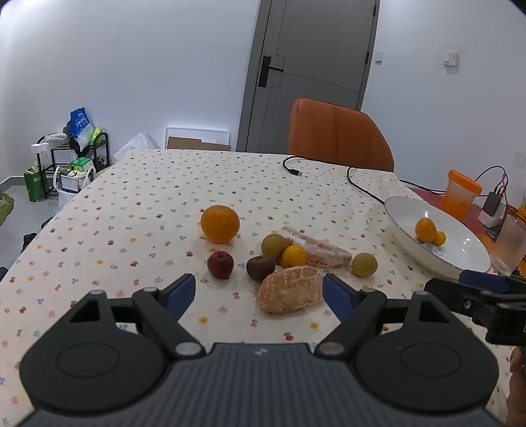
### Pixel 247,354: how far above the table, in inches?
Roughly 4 inches.

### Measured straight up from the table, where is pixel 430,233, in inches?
Roughly 1 inch.

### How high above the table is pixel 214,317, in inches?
Roughly 0 inches.

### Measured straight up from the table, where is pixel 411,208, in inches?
Roughly 1 inch.

